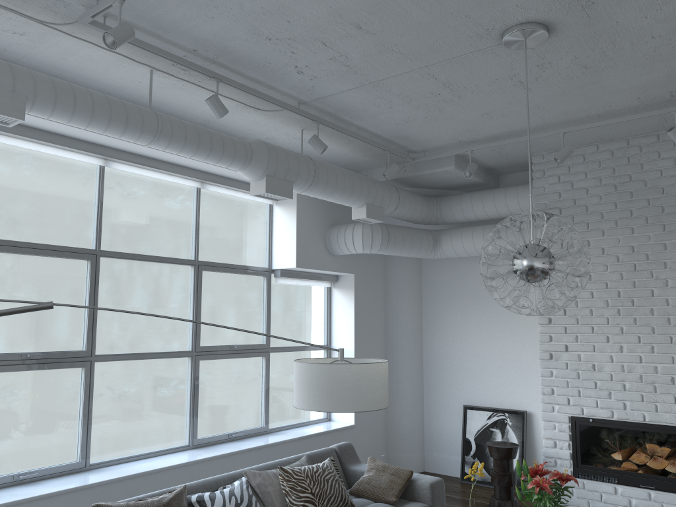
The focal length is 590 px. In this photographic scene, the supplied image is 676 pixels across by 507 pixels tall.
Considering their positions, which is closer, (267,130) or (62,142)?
(62,142)

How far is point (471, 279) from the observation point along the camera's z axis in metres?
6.40

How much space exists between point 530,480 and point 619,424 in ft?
7.93

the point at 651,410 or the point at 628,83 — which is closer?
the point at 628,83

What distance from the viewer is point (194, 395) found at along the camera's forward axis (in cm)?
492

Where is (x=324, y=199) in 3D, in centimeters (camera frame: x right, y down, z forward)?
(-12, -47, 501)

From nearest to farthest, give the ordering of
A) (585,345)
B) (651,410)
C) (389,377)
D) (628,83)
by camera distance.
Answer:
(628,83)
(651,410)
(585,345)
(389,377)

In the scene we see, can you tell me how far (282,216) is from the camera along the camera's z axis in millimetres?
5732

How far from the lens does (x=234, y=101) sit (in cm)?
424

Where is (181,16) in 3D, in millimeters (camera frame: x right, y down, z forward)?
(-815, -1238, 3054)

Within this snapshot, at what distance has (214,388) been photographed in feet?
79.6

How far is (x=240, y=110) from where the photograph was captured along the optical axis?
14.5ft

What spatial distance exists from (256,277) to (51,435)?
1087 centimetres

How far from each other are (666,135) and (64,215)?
19.8 meters

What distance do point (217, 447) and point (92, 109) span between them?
2.98 meters

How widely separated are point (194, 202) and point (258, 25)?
16.1 meters

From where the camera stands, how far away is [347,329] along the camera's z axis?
20.6 feet

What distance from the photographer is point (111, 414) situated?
20.6 meters

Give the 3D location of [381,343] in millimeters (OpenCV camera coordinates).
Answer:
(487, 1015, 6593)

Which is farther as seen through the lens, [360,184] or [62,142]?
[360,184]

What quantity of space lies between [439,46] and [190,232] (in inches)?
870

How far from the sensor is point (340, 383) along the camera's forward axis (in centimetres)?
245

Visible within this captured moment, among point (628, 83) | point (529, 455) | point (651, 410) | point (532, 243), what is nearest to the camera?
point (532, 243)
